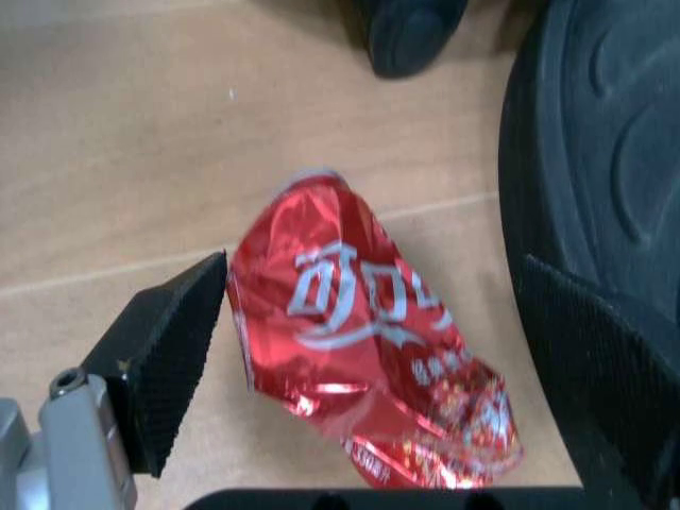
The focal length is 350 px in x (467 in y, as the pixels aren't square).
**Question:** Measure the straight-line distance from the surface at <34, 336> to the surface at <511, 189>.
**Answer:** 22.3 cm

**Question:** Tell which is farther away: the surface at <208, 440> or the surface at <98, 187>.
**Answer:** the surface at <98, 187>

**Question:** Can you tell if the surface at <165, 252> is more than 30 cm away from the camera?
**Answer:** no

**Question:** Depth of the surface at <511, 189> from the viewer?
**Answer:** 16.7 cm

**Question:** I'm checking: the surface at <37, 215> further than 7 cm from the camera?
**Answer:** yes

